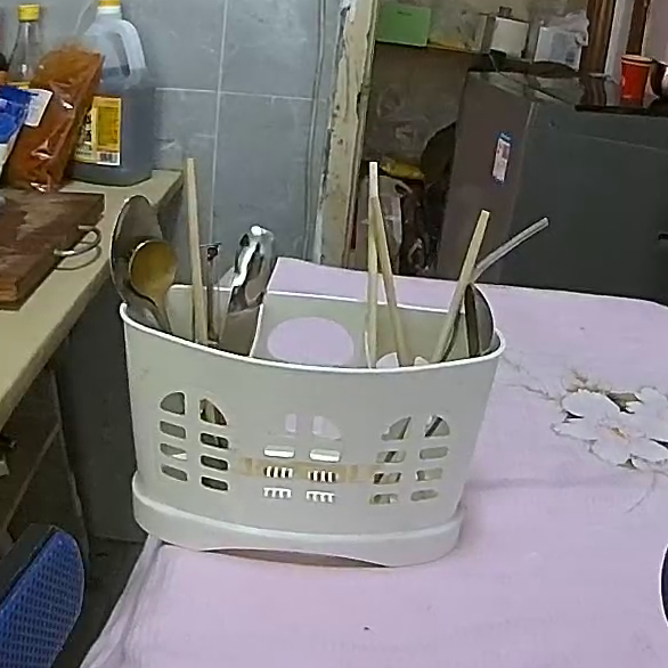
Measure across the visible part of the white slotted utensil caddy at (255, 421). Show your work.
Actual size: about 17.4 cm
Endpoints: (131, 410), (475, 441)
Size in the image = sqrt((475 - 131)^2 + (441 - 410)^2) = 345 px
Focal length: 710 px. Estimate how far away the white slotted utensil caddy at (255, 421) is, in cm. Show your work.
Depth = focal length * actual size / size in the image = 710 * 17.4 / 345 = 35.8 cm
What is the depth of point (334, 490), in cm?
34.4
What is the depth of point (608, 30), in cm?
199.2
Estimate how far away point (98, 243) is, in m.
0.696
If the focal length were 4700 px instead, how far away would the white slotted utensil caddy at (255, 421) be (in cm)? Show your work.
Depth = focal length * actual size / size in the image = 4700 * 17.4 / 345 = 237.0 cm
